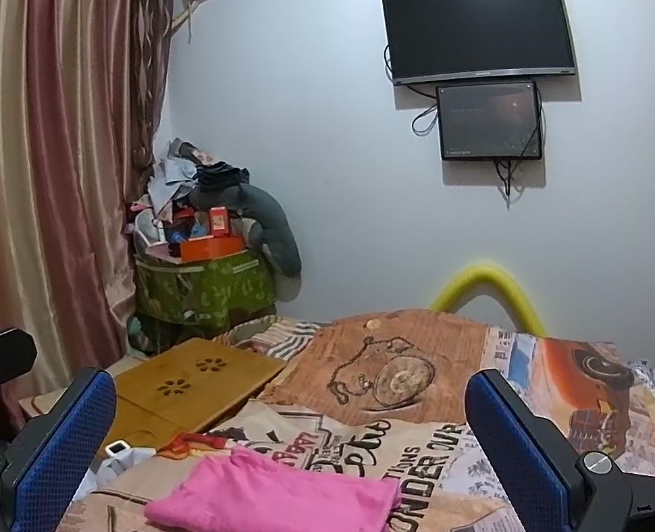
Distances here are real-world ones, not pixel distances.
How far is it from the point at (321, 118) over to the point at (231, 319)?
The segment joining the point at (321, 118) and the point at (231, 319) has a length of 0.98 m.

What depth does the camera see the point at (321, 118) at?
The point at (321, 118) lies at roughly 1.80 m from the camera.

Could you estimate how far the point at (231, 319) is from the camera?
In camera coordinates, the point at (231, 319) has a depth of 1.77 m.

Is the point at (527, 17) less than 0.77 m out from the lens?
No

How long would a straight line from the point at (514, 63) to the point at (482, 248) be?
The estimated distance from the point at (482, 248) to the point at (514, 63) is 0.73 m.

Report the depth value at the point at (7, 217).
The point at (7, 217) is at a depth of 1.34 m.

